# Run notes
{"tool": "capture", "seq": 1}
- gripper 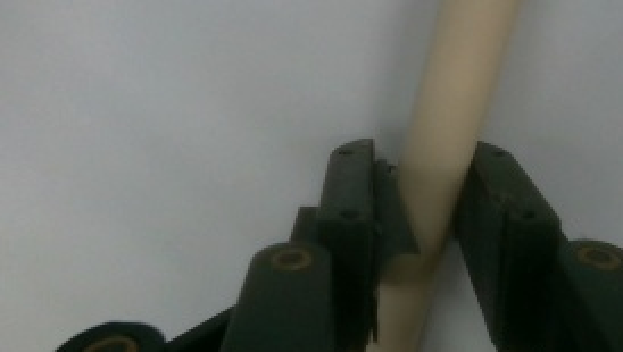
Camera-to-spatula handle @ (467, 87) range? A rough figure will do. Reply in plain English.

About 3 in.

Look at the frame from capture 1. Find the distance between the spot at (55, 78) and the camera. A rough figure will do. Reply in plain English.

The depth is 5 in.

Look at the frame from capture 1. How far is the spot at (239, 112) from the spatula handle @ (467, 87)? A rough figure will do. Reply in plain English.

roughly 2 in

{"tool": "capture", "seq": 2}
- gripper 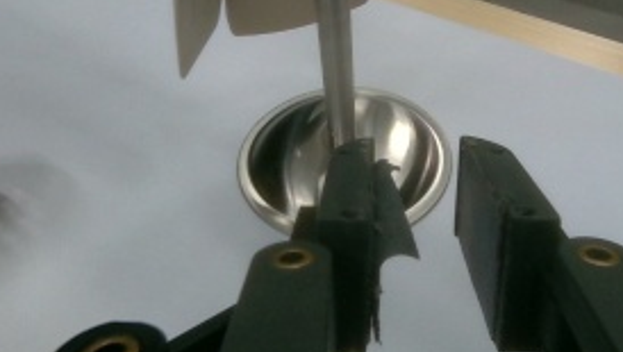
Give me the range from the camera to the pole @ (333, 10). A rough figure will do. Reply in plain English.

Depth: 10 in.

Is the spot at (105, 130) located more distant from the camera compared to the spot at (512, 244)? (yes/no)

Yes.

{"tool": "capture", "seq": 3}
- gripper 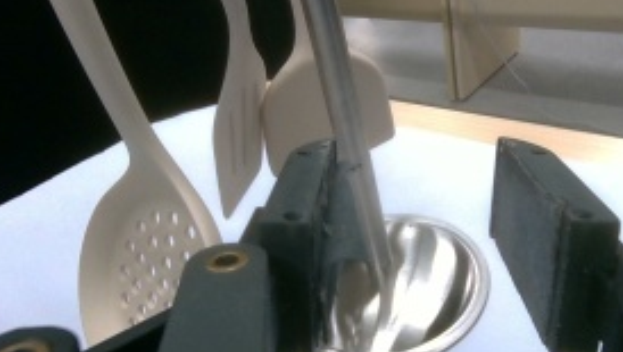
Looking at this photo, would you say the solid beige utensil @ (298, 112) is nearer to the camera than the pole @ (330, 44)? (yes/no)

No.

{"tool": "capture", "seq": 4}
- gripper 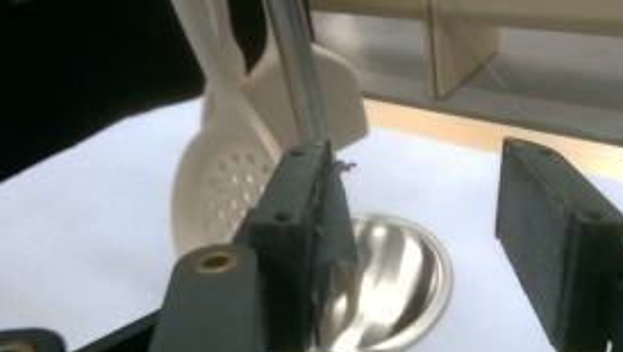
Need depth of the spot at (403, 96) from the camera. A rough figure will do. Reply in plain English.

About 78 in.

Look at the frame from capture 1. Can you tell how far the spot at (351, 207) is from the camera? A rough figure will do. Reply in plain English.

Somewhere near 3 in.

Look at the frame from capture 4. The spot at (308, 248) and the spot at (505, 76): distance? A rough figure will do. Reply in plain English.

Somewhere around 83 in.

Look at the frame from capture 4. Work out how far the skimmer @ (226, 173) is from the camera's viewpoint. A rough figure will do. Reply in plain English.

Around 12 in.

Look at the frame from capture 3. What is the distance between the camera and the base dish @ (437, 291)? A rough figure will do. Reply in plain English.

I'd say 13 in.

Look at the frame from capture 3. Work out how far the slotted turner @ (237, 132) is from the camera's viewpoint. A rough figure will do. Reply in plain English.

11 in, roughly.

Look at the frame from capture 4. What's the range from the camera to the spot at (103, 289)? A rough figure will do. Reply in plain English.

The spot at (103, 289) sits about 17 in away.

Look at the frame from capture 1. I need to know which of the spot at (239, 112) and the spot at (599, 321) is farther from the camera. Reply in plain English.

Looks like the spot at (239, 112).

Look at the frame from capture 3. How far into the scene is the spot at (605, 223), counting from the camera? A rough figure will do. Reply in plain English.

About 3 in from the camera.

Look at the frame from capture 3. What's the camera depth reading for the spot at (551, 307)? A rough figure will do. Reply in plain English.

Roughly 3 in.

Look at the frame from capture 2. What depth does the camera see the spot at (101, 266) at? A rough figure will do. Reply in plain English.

It's about 12 in away.

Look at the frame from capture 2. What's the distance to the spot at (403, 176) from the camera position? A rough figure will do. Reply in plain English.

13 in.

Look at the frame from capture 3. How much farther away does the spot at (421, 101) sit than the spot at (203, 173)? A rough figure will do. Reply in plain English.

Around 55 in, I think.

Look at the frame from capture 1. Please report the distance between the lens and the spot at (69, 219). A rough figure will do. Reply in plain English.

Depth: 5 in.

